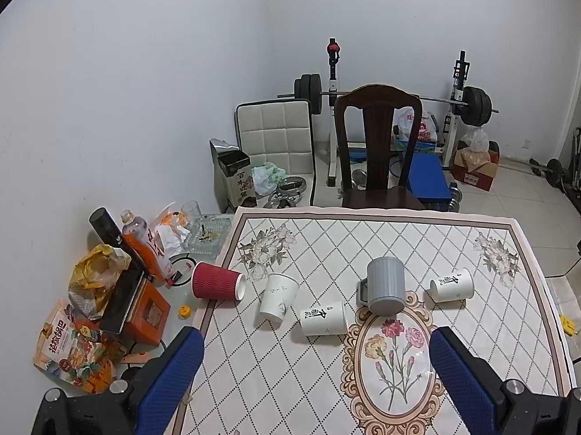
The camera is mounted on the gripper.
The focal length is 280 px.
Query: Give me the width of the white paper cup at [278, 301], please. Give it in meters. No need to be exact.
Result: 0.06
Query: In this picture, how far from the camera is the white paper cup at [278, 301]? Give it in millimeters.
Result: 553
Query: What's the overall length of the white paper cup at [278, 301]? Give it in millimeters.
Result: 99
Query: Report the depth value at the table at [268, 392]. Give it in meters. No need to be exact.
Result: 0.48
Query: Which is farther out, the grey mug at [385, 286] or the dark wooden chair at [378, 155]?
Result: dark wooden chair
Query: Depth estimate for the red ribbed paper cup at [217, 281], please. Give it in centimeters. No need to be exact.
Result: 58
